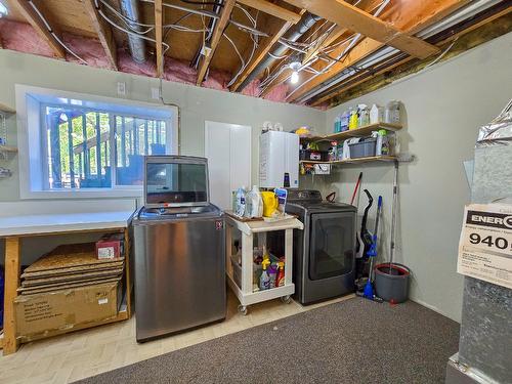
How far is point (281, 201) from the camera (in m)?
2.150
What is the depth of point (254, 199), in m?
2.033
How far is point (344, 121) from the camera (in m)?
2.689
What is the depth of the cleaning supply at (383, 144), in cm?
227.5
